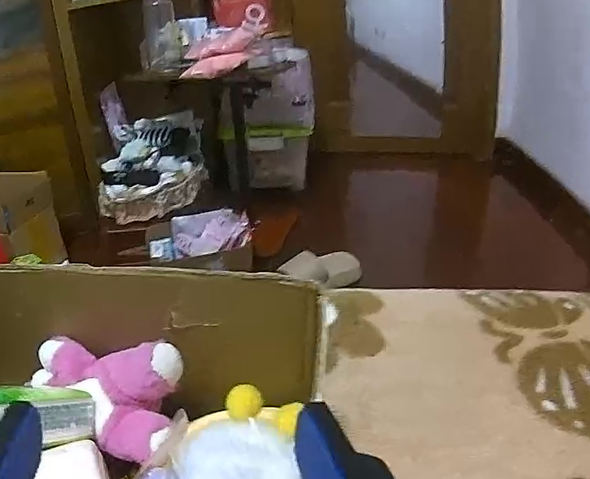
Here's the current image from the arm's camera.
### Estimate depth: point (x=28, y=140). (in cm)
Approx. 126.1 cm

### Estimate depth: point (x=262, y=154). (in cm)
Approx. 150.9 cm

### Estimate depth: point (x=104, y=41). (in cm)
Approx. 124.8 cm

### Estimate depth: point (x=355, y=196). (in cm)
Approx. 165.3 cm

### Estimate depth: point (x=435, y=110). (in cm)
Approx. 195.0 cm

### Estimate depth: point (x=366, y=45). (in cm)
Approx. 181.4 cm

